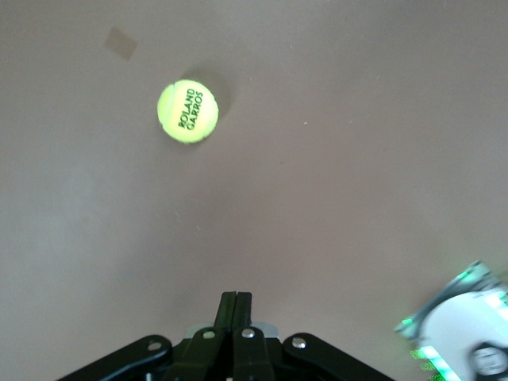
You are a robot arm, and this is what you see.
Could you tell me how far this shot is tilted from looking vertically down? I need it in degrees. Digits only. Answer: 22
